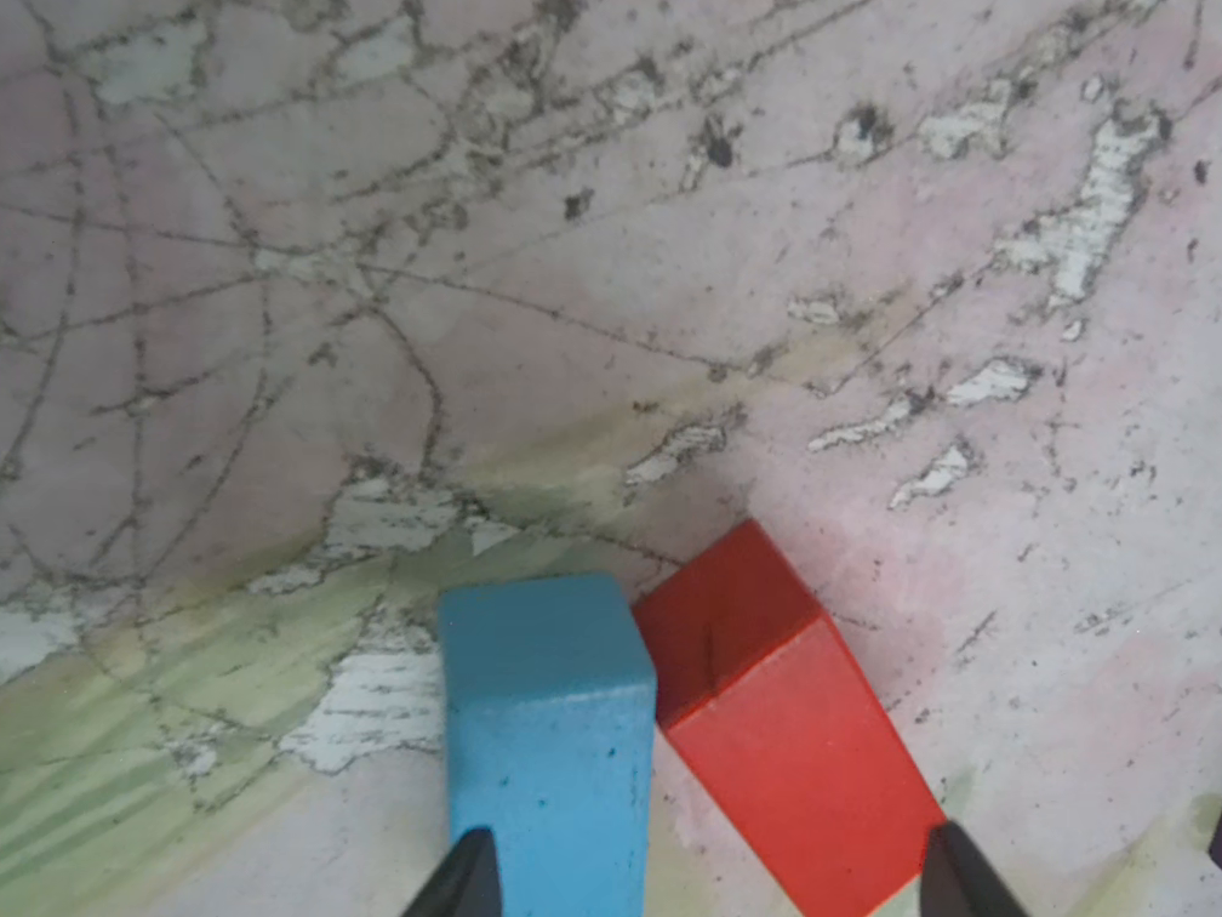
<question>How wide does the hand have to open to take the red block at (772, 717)? (in cm) Use a full sentence.</question>
<answer>The width of the red block at (772, 717) is 2.8 centimeters.</answer>
<question>Length of the red block at (772, 717)? (in cm) Use a full sentence.</question>
<answer>Measured along its longest side, the red block at (772, 717) is about 6.4 centimeters.</answer>
<question>In this picture, how far from the camera is the blue block at (547, 656)? (in cm) Use a full sentence.</question>
<answer>Looking through the camera, the blue block at (547, 656) is about 11.6 centimeters away.</answer>
